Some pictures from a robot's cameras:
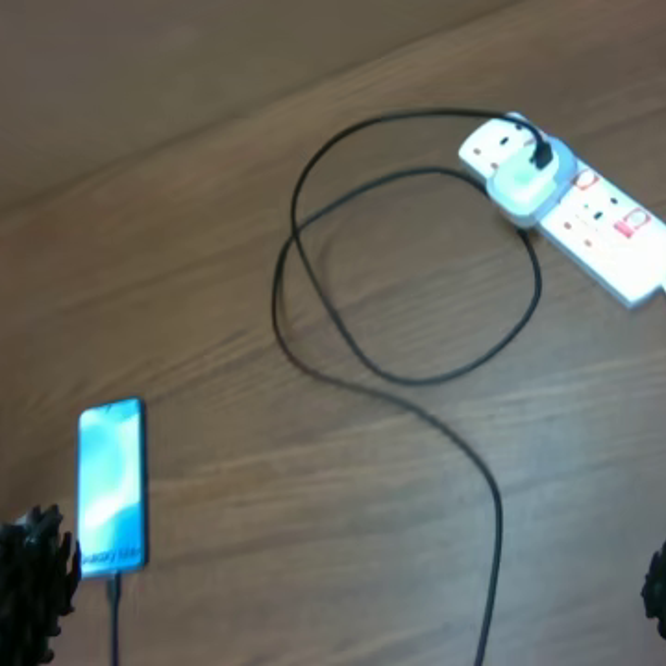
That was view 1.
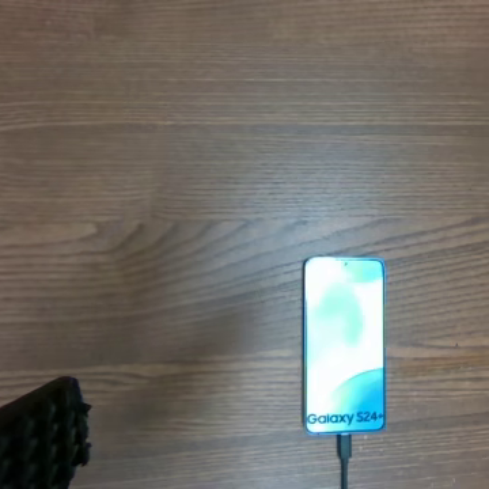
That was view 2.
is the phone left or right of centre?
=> right
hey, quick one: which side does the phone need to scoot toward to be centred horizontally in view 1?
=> right
